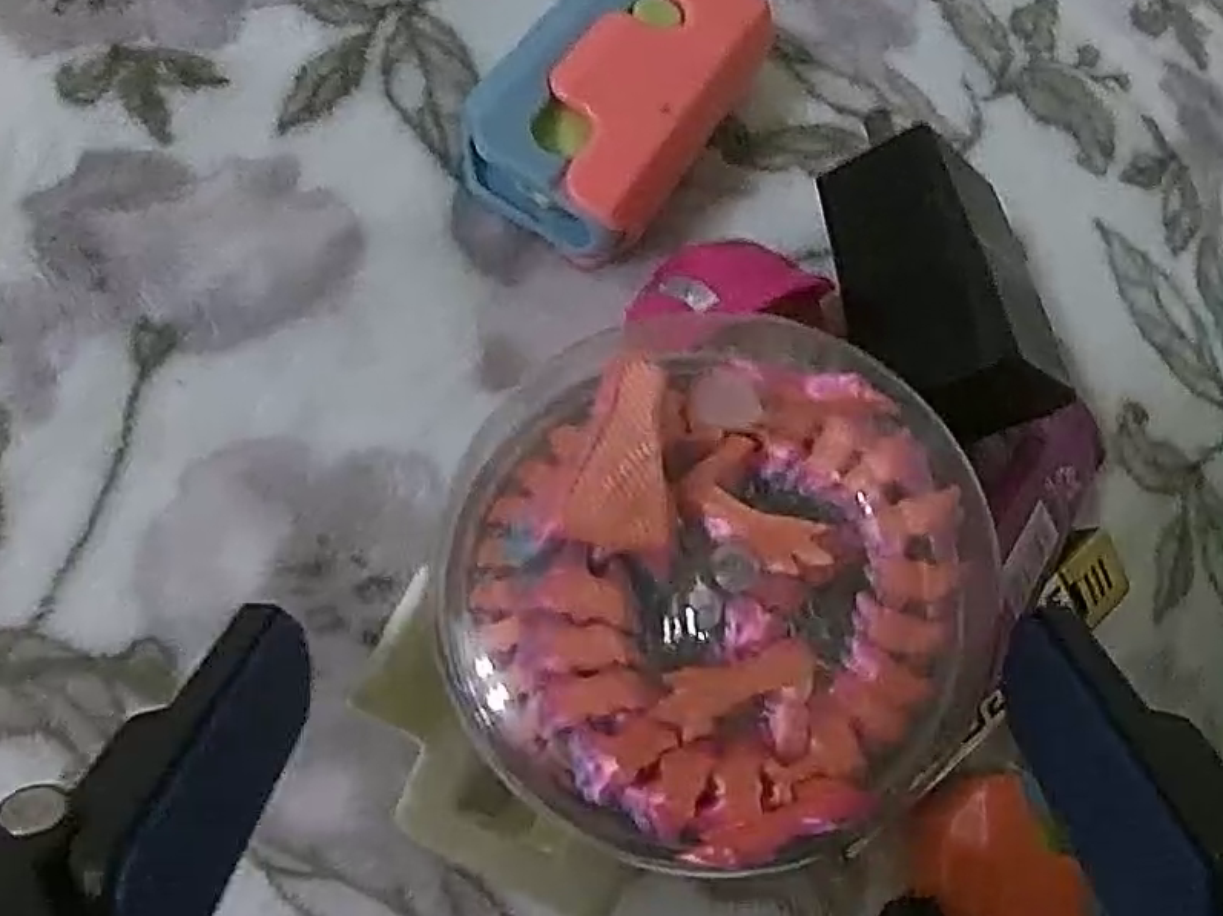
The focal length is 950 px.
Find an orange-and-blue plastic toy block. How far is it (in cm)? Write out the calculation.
Pixel: (597, 111)
Edges: (528, 32), (697, 153)
Size in pixels = sqrt((697 - 528)**2 + (153 - 32)**2) = 208 px
Physical size ~ 4.1 cm
Distance = focal length * physical size / size in pixels = 950 * 4.1 / 208 = 18.7 cm
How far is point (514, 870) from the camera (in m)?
0.12
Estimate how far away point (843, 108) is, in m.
0.21
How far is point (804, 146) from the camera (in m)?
0.20
